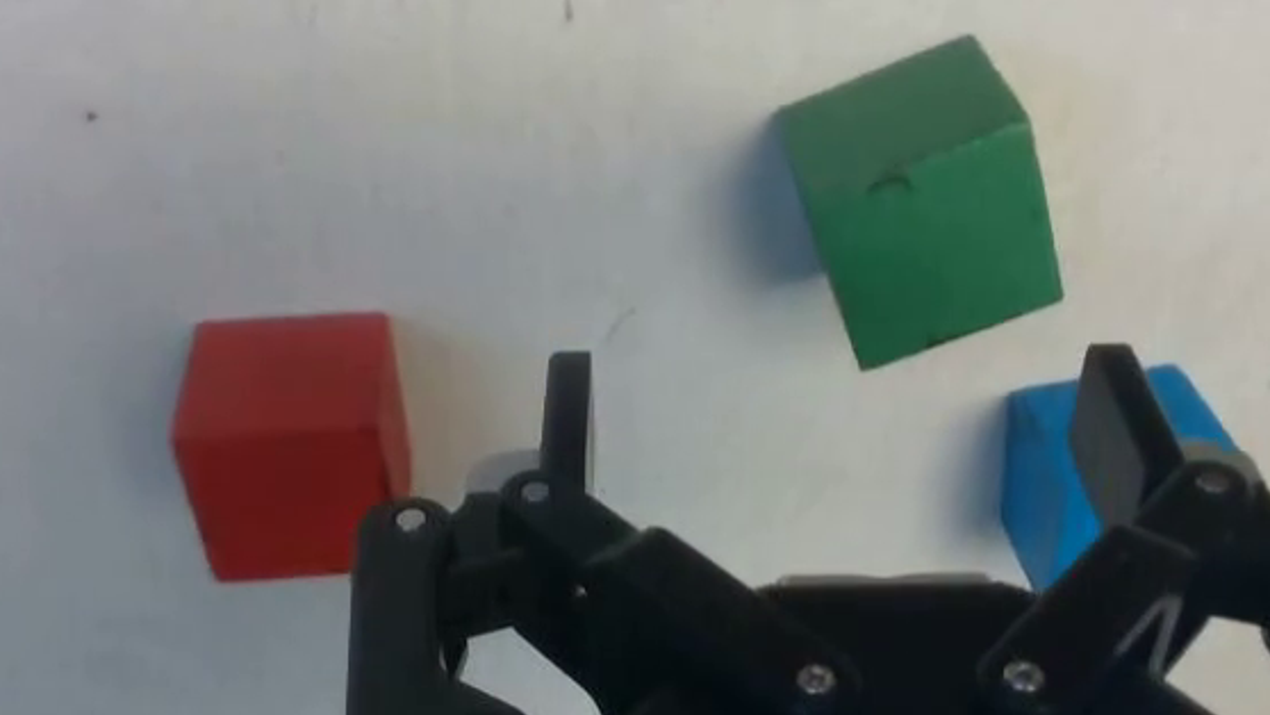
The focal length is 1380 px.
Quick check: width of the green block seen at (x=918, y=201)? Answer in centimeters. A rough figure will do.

5

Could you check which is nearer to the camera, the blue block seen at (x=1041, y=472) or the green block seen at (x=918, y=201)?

green block

